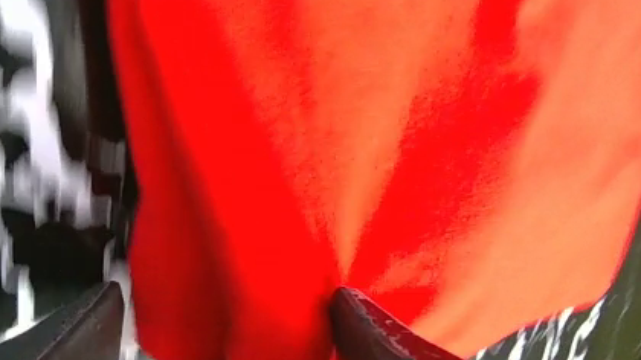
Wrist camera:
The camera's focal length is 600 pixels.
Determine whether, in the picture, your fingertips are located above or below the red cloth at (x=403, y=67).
Below
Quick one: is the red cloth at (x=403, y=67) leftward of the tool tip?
Nope
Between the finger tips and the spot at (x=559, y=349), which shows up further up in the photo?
The finger tips
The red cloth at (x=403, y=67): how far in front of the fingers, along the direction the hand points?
About 5.5 centimetres
